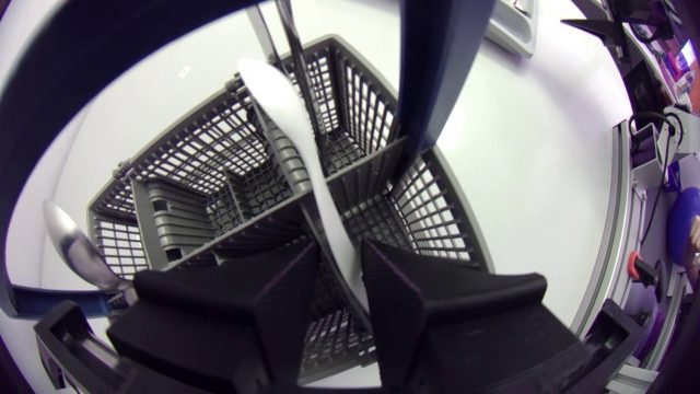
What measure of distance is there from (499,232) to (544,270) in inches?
3.09

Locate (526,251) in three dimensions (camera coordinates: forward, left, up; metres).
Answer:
(0.189, -0.187, -0.073)

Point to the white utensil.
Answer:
(295, 130)

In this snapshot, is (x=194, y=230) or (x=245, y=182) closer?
(x=194, y=230)

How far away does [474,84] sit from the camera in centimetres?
23.8

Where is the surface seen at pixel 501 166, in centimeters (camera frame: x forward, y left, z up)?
(21.3, -16.4, 1.2)

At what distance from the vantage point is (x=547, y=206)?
0.645ft

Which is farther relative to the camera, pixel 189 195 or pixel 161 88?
pixel 161 88

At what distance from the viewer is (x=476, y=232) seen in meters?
0.104

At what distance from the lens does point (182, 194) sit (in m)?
0.183

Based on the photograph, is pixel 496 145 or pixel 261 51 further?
pixel 261 51

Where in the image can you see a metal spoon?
(71,236)

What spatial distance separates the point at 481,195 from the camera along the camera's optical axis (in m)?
0.208

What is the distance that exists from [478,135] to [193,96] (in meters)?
0.340

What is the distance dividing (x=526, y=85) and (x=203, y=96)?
0.410 meters

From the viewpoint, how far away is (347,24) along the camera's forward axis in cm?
27.4

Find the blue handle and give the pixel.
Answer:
(431, 66)

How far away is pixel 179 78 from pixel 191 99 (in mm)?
59

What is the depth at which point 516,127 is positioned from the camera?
0.221 metres

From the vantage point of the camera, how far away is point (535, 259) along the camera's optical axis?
185mm
